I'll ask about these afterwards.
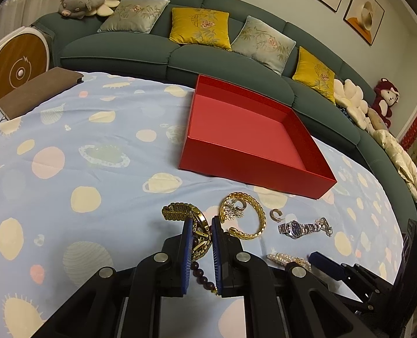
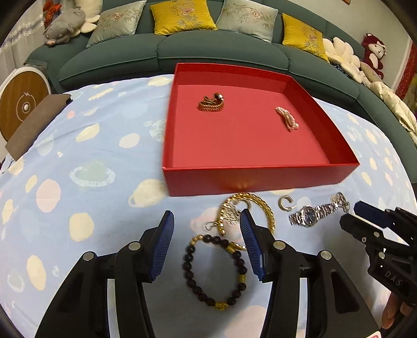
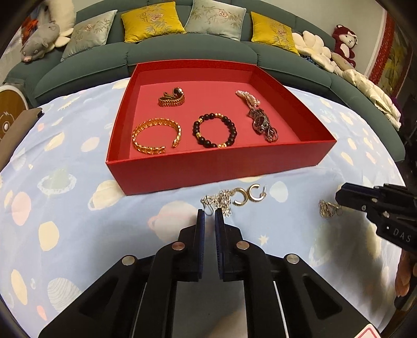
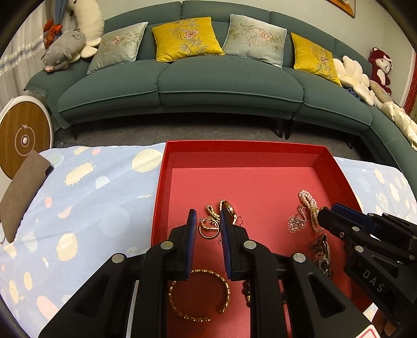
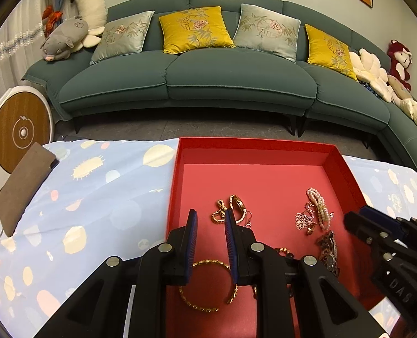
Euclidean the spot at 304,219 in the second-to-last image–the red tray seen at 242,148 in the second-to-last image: 12.5 centimetres.
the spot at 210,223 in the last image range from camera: 19.2 centimetres.
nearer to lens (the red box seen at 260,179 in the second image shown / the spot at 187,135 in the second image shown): The red box seen at 260,179 in the second image shown.
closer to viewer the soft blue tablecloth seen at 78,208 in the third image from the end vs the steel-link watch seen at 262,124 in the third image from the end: The soft blue tablecloth.
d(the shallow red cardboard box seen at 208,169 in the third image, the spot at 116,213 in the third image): 9.2 centimetres.
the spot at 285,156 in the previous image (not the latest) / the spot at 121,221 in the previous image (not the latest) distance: 23.9 centimetres.
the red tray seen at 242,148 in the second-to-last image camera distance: 20.3 centimetres.
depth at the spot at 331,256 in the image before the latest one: 14.4 centimetres.
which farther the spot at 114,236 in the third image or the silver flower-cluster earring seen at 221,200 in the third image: The silver flower-cluster earring seen at 221,200 in the third image.
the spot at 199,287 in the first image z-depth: 13.3 centimetres.
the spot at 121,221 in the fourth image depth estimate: 17.0 centimetres.
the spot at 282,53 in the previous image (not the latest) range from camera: 77.5 centimetres.
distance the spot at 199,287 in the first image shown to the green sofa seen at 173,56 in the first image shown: 93.6 centimetres.
